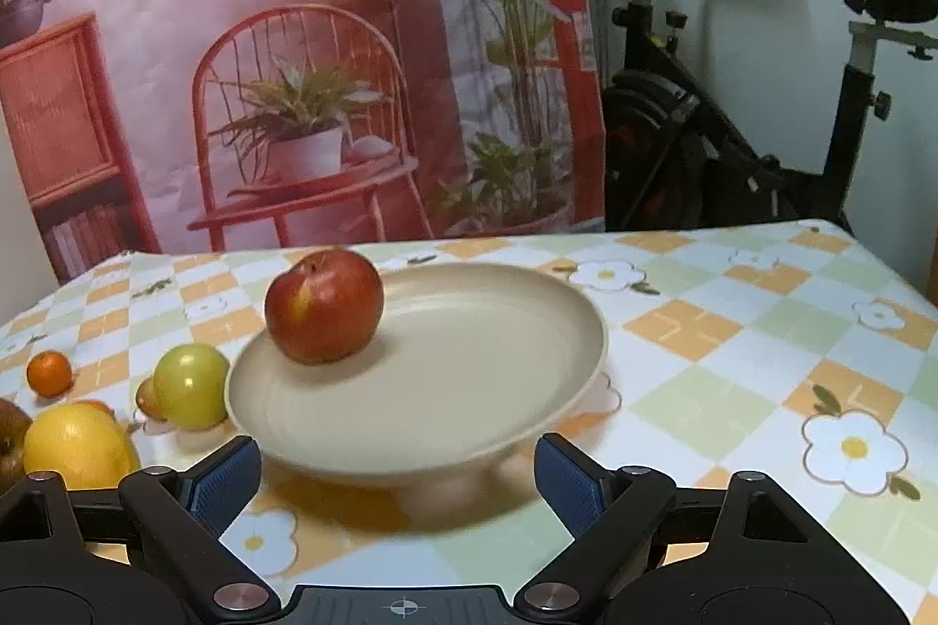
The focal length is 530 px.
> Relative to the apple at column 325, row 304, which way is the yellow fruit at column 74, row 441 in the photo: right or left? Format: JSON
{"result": "left"}
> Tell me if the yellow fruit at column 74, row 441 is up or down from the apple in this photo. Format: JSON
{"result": "down"}
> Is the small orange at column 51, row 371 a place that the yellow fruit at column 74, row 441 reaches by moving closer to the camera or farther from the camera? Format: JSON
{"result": "farther"}
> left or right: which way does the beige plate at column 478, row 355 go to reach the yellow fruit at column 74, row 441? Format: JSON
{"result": "left"}
